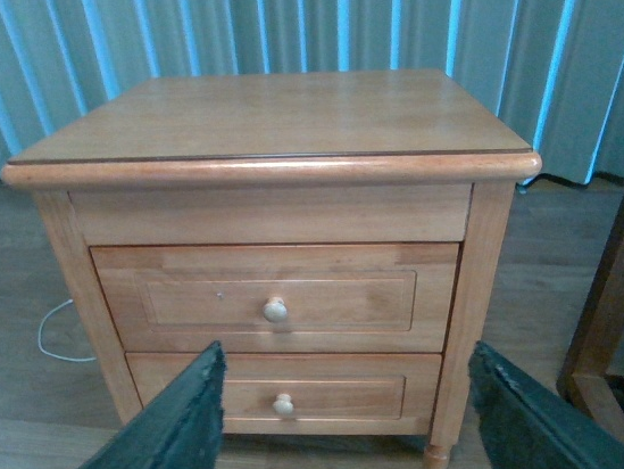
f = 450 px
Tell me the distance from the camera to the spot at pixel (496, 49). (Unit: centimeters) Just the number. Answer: 127.7
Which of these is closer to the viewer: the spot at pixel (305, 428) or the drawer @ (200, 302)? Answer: drawer @ (200, 302)
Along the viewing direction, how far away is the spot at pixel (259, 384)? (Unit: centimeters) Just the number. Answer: 54.5
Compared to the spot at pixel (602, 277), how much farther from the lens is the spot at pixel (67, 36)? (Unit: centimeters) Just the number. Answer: 72.7
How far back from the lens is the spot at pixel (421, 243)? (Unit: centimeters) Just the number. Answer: 43.4
